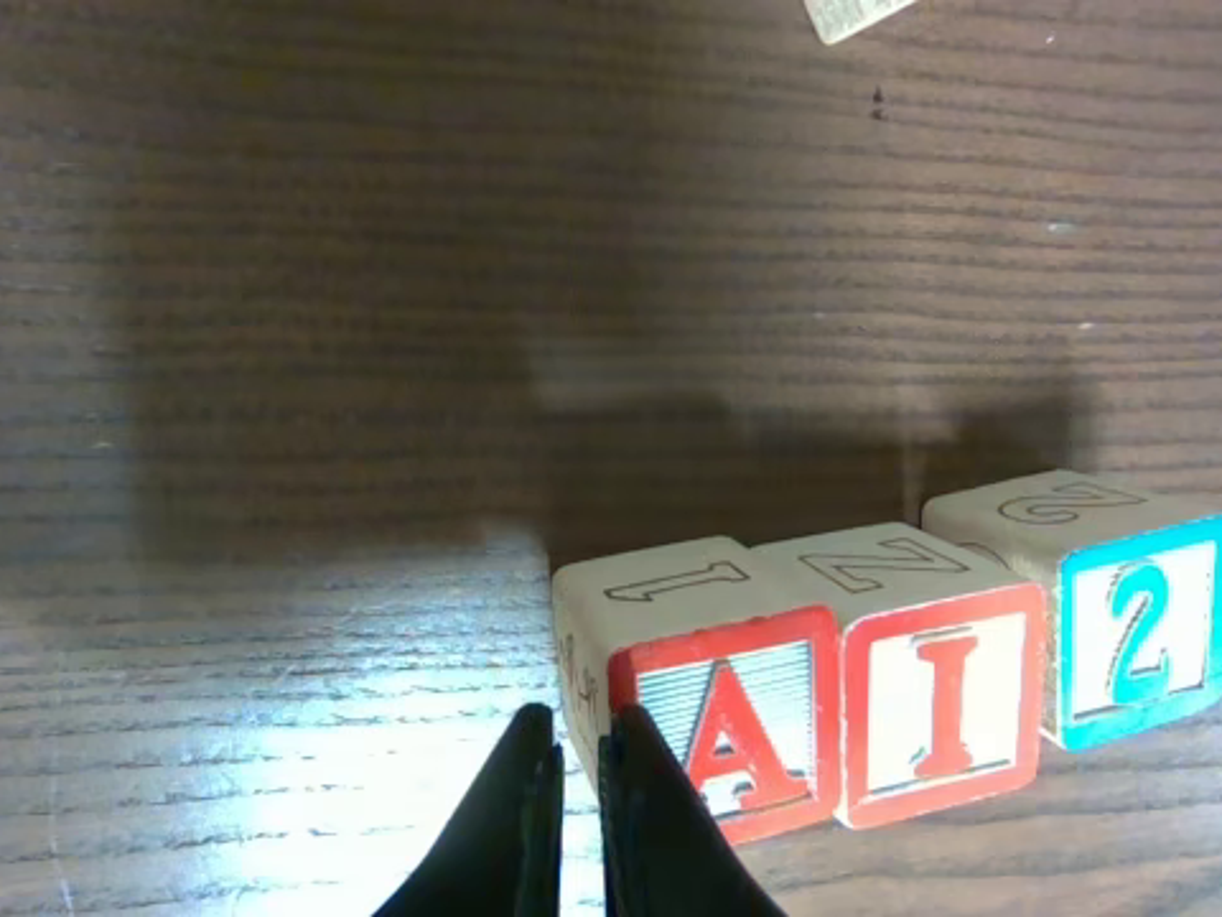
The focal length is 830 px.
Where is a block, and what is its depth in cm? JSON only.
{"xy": [1123, 548], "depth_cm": 10.9}
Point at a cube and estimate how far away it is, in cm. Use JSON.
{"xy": [938, 612], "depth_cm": 10.2}
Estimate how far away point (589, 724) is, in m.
0.106
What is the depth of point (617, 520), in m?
0.123
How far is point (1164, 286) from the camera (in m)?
0.140
